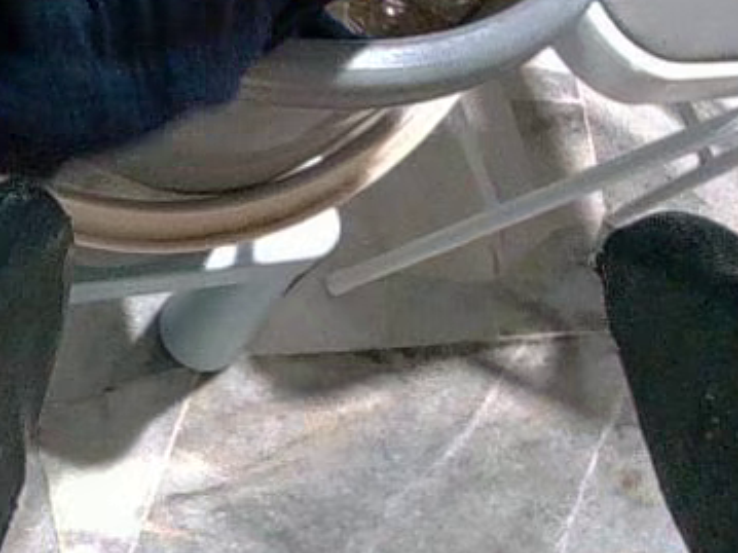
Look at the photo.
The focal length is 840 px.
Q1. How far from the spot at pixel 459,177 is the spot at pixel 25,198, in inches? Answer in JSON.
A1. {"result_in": 33.4}

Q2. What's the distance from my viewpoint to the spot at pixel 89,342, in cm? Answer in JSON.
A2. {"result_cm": 69.2}

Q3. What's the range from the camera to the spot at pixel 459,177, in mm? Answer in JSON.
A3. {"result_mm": 919}

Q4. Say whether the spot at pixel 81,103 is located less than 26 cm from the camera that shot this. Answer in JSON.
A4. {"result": true}

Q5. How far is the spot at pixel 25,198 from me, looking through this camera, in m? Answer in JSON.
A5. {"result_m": 0.089}

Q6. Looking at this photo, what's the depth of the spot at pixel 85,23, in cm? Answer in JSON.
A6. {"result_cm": 14.7}

